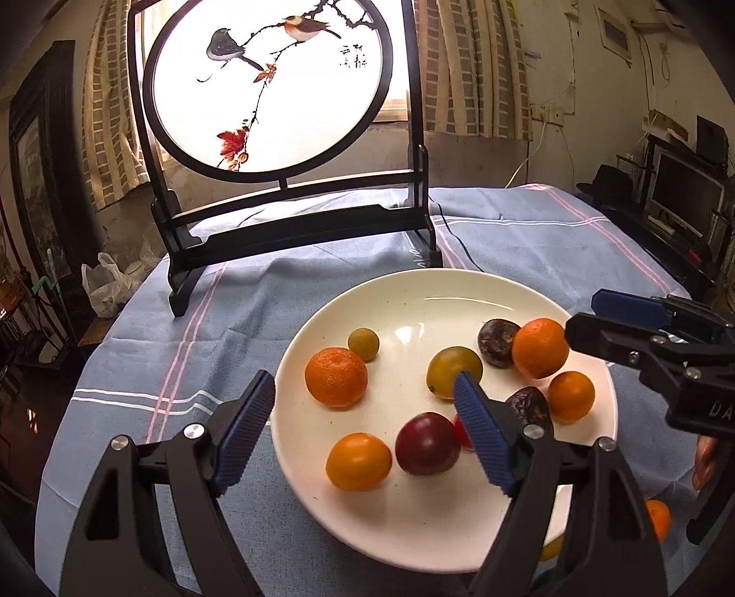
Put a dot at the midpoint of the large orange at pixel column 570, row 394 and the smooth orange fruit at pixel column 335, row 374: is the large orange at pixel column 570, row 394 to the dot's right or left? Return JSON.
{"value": "right"}
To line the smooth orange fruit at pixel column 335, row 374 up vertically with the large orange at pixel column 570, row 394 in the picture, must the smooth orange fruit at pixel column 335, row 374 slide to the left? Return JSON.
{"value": "no"}
